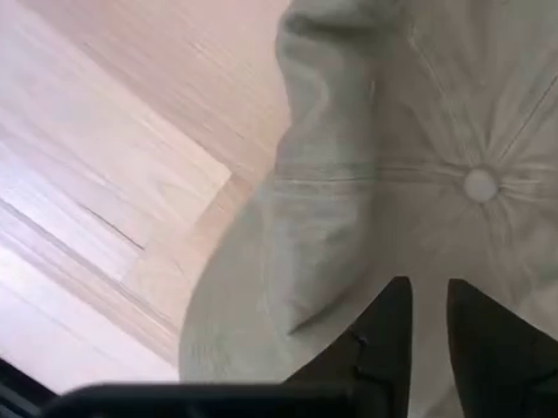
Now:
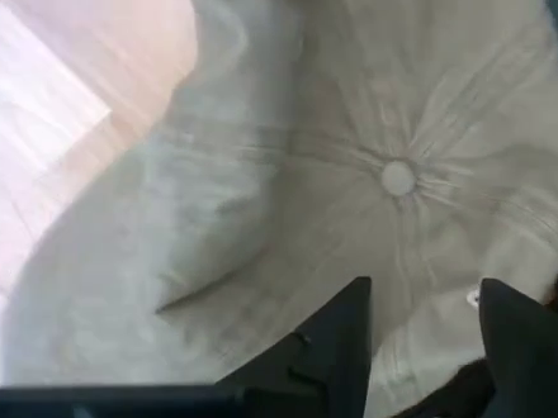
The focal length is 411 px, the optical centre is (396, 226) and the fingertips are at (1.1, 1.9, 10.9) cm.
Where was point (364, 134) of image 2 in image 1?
[442, 151]
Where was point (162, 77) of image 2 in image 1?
[267, 138]
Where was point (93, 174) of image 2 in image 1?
[225, 226]
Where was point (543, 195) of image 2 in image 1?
out of view
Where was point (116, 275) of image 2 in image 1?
[255, 306]
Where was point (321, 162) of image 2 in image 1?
[407, 183]
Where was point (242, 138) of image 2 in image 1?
[337, 176]
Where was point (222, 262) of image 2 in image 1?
[334, 285]
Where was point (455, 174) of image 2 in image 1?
[536, 171]
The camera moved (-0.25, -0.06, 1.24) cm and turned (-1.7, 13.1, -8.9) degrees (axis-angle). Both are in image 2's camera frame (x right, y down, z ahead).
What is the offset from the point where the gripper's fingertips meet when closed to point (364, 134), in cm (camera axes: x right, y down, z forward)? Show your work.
Match in image 1: (442, 151)
Lens distortion: small
Corrected for the turn = (442, 151) rotated by (1.7, -13.1, 8.9) degrees = (360, 139)
Parallax in y = 139 − 134 = 5 px, too small to triangulate
Depth by eye ≈ 17.8 cm
Right of the camera = (x − centre x) × depth / focal length = (364 − 396) × 17.8 / 411 = -1.4 cm
Down from the camera = (y − centre y) × depth / focal length = (134 − 226) × 17.8 / 411 = -4.0 cm
Offset = (right, down, depth) − fingertips = (-1.4, -4.0, 17.8) − (1.1, 1.9, 10.9) = (-2.5, -5.9, 6.9) cm
Between the fingers? no
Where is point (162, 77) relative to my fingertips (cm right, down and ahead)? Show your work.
Match in image 1: (267, 138)
Lens distortion: small
Corrected for the turn = (267, 138) rotated by (1.7, -13.1, 8.9) degrees = (171, 86)
Parallax in x = 171 − 162 = 9 px, too small to triangulate
Depth by eye ≈ 16.4 cm
Right of the camera = (x − centre x) × depth / focal length = (162 − 396) × 16.4 / 411 = -9.3 cm
Down from the camera = (y − centre y) × depth / focal length = (77 − 226) × 16.4 / 411 = -5.9 cm
Offset = (right, down, depth) − fingertips = (-9.3, -5.9, 16.4) − (1.1, 1.9, 10.9) = (-10.4, -7.8, 5.5) cm
Between the fingers? no
